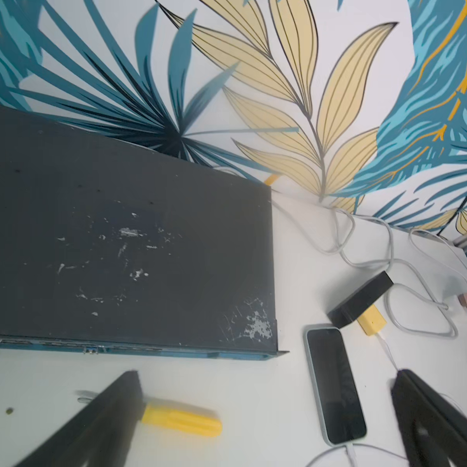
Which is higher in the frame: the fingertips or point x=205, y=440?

The fingertips are higher in the frame.

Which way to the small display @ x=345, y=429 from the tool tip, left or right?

Easy: right.

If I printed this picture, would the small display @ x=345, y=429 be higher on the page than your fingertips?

No.

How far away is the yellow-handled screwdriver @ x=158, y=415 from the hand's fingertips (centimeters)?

About 27.0 cm.

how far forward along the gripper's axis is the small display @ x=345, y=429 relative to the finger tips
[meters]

0.152 m more.

